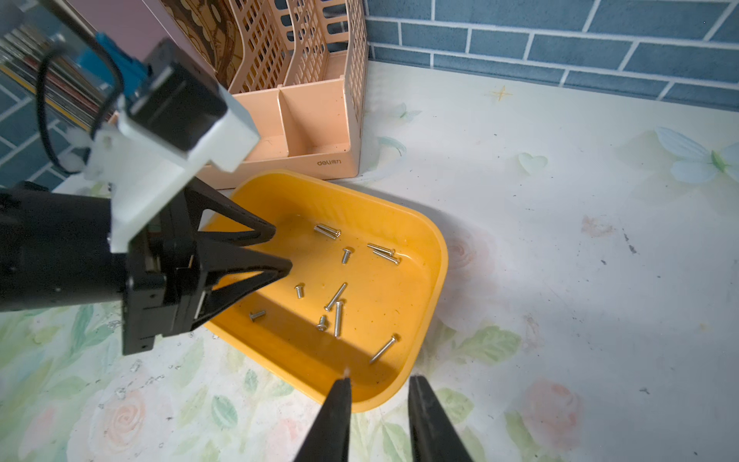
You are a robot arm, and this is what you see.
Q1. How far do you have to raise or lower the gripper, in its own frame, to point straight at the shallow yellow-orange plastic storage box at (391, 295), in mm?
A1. 87 down

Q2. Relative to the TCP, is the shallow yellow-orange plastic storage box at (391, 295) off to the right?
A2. Yes

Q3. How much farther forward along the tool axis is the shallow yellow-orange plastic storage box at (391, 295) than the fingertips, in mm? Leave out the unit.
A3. 162

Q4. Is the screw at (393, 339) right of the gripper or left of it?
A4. right

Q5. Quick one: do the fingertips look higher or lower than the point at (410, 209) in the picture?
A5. Lower

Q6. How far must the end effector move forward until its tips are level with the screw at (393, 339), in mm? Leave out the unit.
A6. 124

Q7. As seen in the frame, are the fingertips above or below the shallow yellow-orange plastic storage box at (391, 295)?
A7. Below

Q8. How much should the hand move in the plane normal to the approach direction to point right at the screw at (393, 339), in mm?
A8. 19 right; 106 down

